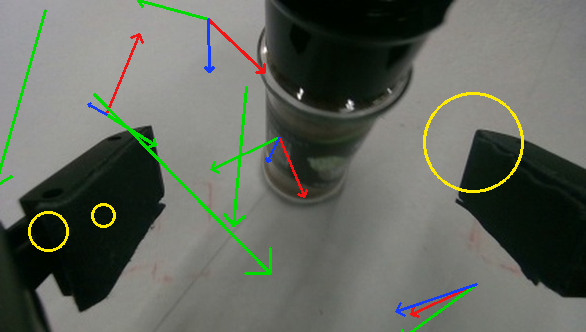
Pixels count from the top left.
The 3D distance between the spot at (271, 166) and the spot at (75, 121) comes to 105 millimeters.
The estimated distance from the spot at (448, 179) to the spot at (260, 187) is 94 millimeters.
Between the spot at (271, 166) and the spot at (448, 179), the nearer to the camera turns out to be the spot at (271, 166).
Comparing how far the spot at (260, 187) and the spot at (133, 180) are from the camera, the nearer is the spot at (133, 180).
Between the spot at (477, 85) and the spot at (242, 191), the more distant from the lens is the spot at (477, 85).
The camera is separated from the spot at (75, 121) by 149 millimeters.
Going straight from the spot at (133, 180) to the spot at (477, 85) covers 191 millimeters.
